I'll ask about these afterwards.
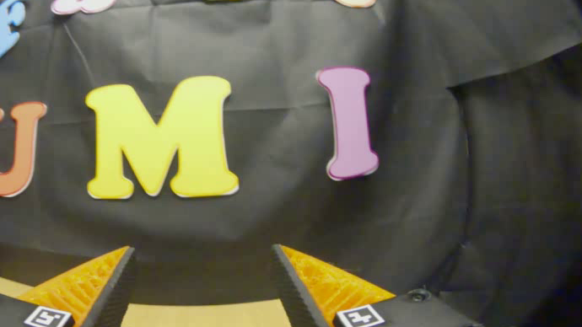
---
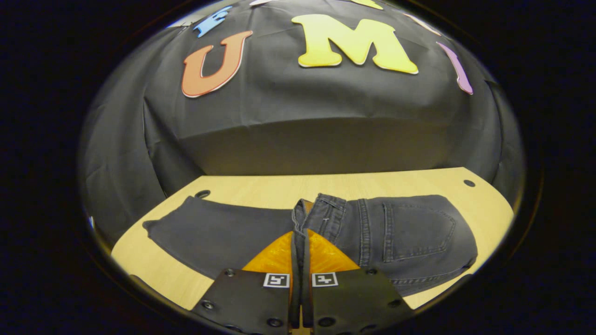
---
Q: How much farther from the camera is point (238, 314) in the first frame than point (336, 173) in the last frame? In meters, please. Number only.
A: 0.144
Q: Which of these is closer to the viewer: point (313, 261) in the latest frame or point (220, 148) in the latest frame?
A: point (313, 261) in the latest frame
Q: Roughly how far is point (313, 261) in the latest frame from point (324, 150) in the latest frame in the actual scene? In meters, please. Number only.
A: 0.425
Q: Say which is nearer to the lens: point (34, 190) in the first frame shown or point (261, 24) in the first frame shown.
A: point (34, 190) in the first frame shown
